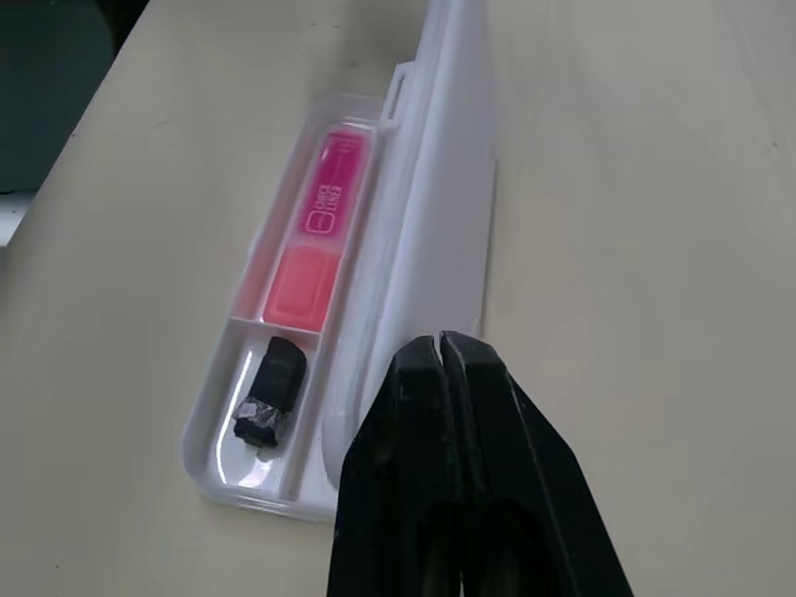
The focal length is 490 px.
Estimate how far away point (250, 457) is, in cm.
17.7
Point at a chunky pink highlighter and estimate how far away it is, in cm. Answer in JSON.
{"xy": [302, 289], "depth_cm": 20.0}
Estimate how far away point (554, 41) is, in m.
0.296
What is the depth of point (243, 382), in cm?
19.0
